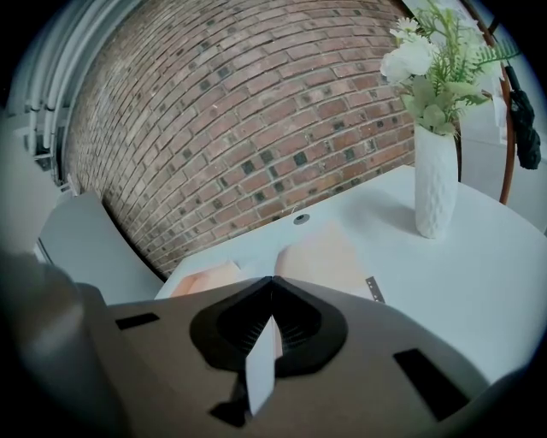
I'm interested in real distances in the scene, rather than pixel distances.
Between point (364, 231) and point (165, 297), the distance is 759 mm.
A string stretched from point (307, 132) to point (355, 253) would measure 395 mm.
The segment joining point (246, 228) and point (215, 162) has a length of 304 mm.
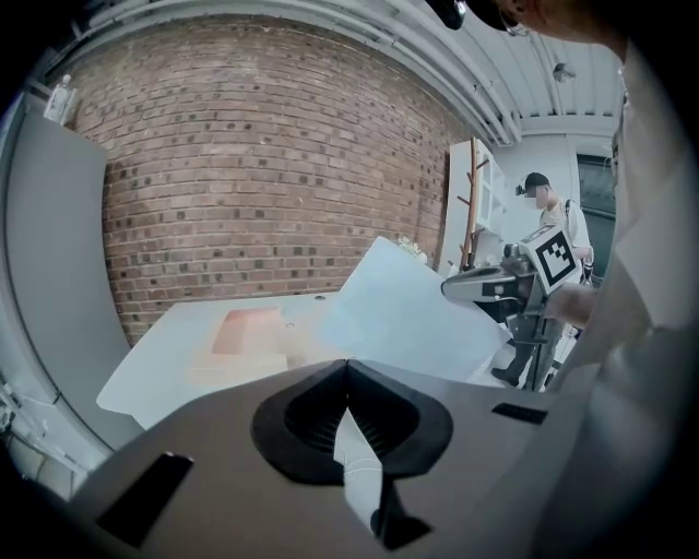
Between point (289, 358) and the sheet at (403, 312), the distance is 330 mm.
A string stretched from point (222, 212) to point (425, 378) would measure 868 mm.
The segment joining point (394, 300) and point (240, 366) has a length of 355 mm.
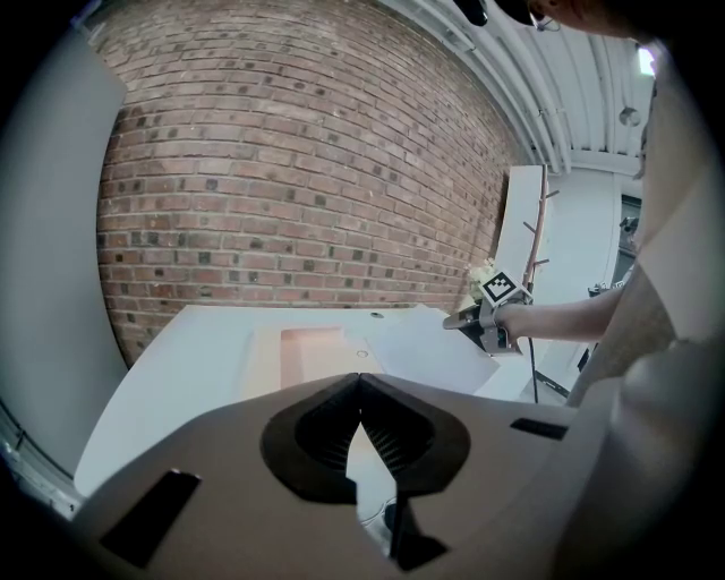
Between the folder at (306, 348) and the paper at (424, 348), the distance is 299 mm.
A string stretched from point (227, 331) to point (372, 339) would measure 435 mm.
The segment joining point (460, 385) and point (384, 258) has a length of 580 mm.
